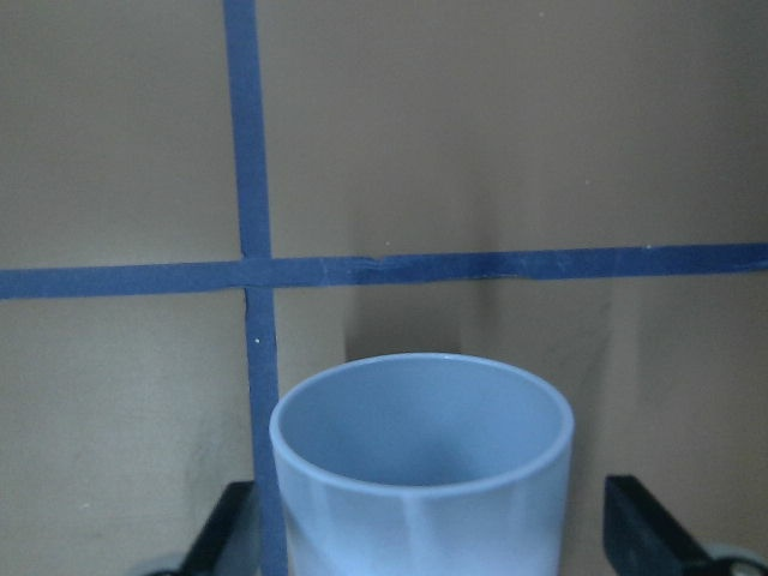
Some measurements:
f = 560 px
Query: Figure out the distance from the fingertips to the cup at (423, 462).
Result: 2.5cm
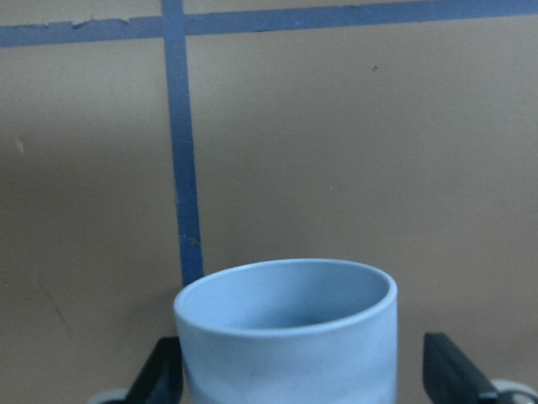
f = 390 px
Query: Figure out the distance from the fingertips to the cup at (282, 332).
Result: 6.0cm
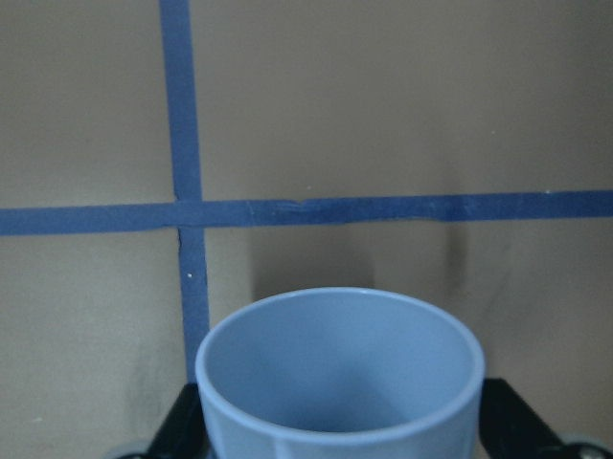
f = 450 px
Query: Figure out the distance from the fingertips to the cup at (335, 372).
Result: 1.6cm
